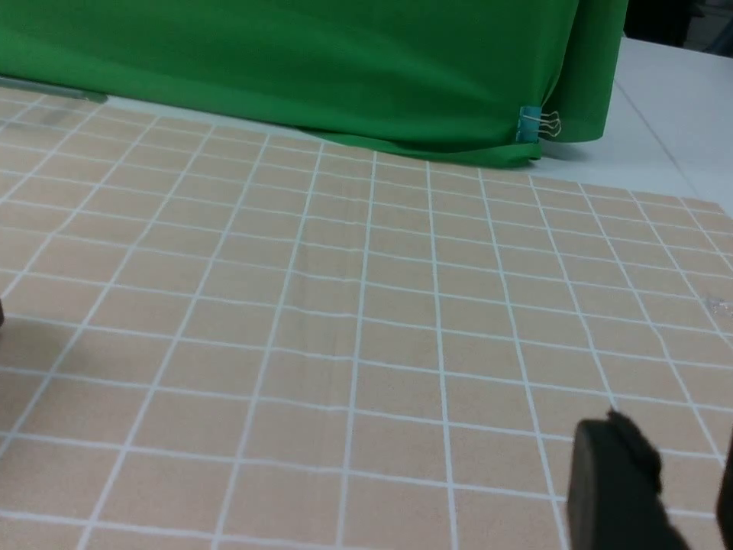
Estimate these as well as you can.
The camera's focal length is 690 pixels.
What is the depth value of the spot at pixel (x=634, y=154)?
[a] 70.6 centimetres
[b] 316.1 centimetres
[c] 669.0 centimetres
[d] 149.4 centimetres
a
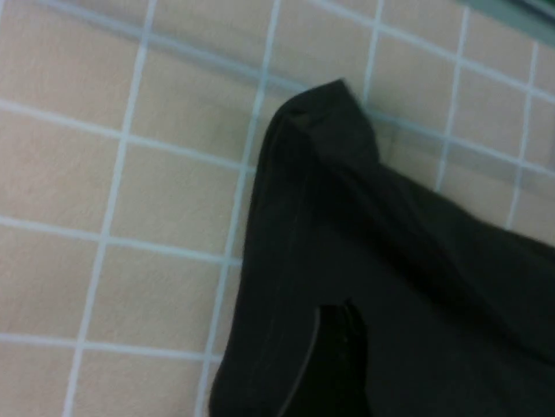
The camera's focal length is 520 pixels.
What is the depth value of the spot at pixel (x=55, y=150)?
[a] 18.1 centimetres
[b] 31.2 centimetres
a
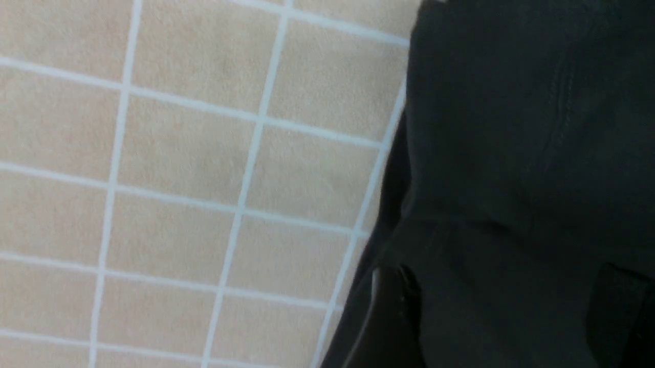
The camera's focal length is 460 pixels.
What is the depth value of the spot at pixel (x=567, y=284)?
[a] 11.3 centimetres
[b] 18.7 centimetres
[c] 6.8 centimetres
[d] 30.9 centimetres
b
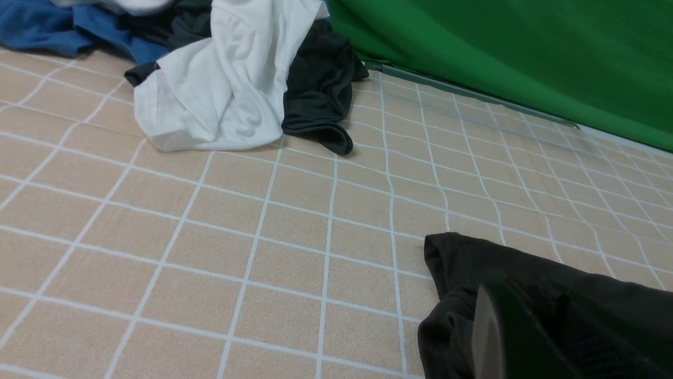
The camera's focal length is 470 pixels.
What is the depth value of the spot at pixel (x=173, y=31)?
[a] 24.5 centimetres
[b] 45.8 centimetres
b
